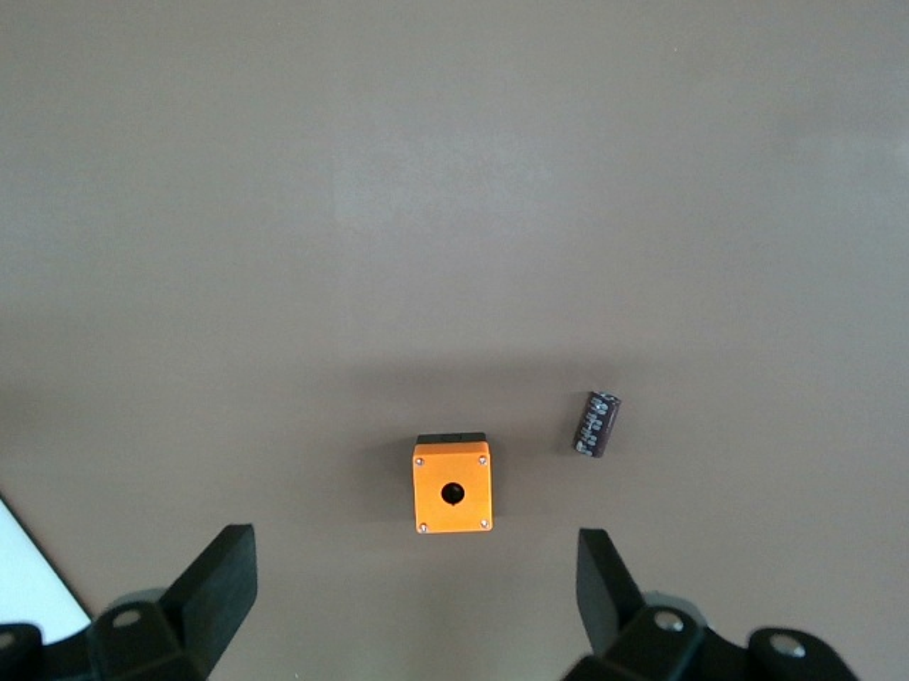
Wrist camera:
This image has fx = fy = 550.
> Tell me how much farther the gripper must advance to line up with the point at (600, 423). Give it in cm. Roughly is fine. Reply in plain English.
The point at (600, 423): 37 centimetres.
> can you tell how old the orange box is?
No, its age can't be told from the photo.
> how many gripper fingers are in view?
Two.
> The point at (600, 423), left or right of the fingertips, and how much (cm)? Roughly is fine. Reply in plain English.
Should be 15 centimetres to the right.
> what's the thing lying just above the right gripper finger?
It's a small dark cylinder with light printed markings, looks like a capacitor.
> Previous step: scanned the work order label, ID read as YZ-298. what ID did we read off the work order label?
The work order label ID was YZ-298.
